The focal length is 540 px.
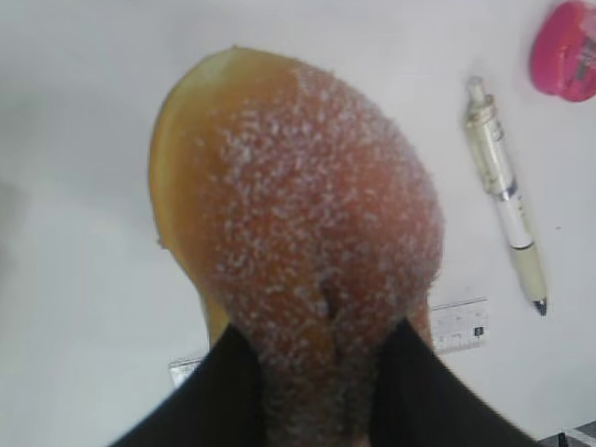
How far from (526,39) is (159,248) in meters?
0.186

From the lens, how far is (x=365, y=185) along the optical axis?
97 millimetres

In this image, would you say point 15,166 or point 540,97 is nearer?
point 15,166

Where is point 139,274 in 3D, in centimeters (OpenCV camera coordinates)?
(-6.9, 2.2, 23.8)

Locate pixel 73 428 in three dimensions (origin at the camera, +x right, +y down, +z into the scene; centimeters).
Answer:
(-10.5, 9.6, 26.4)

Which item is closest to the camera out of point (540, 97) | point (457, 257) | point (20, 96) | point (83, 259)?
point (20, 96)

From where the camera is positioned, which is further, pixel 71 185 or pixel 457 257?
pixel 457 257

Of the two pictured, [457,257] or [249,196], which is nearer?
[249,196]

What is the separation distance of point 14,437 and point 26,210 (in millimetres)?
114

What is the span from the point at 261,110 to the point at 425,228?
3.9 cm

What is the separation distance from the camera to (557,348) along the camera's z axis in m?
0.333

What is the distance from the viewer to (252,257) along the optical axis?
0.089m

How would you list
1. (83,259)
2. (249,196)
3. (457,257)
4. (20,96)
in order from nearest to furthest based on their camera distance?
(249,196), (20,96), (83,259), (457,257)

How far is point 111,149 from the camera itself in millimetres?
212

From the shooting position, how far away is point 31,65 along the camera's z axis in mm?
192

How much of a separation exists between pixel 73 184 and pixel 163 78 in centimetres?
5.5

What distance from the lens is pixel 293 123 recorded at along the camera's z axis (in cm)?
9.6

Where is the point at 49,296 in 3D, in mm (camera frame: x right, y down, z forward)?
(-104, 30, 232)

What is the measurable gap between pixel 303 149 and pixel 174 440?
50 mm

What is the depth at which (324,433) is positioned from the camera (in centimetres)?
9.7

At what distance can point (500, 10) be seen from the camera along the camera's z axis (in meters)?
0.228

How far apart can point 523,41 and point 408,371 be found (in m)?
0.200

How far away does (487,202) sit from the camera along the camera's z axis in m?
0.271
